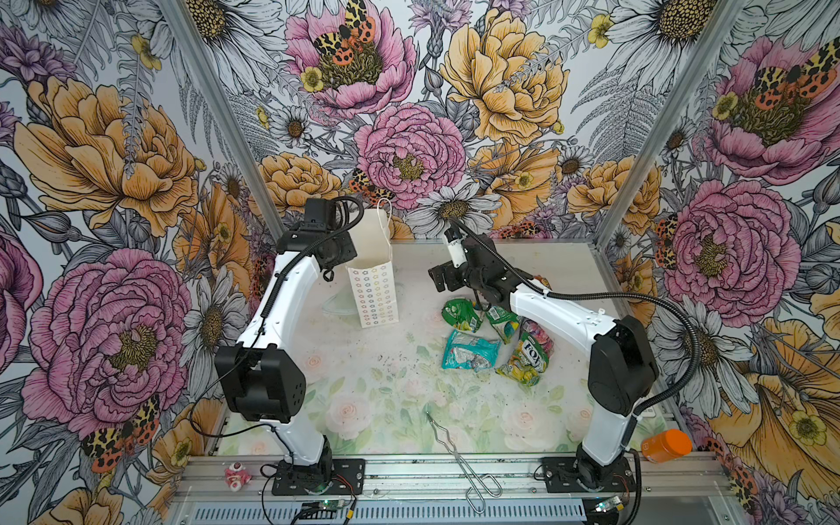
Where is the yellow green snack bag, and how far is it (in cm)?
(533, 350), 85.0 cm
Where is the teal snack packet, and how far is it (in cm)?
(463, 351), 90.0 cm
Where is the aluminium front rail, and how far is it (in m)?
(413, 480), 0.764 m
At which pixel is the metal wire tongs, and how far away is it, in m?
(476, 481), 0.753 m
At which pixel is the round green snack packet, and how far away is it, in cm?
(459, 312), 97.1 cm
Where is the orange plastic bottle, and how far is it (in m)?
(670, 444), 0.705 m
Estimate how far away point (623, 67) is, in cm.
83.5
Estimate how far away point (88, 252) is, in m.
0.552
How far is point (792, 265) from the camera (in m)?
0.621
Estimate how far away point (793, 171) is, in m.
0.618
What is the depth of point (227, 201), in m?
0.937
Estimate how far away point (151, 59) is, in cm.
67.6
